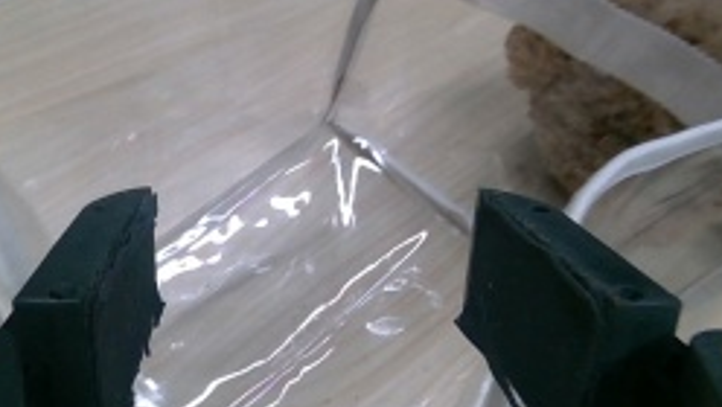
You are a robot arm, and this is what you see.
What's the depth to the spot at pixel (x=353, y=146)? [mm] 411 mm
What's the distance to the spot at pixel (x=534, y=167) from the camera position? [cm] 43.9 cm
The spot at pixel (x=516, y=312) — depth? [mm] 93 mm
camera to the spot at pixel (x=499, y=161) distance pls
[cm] 43.5 cm
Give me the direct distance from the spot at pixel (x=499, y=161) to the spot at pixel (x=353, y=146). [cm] 9.8 cm
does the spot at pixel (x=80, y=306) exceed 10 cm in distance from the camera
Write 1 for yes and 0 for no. 0
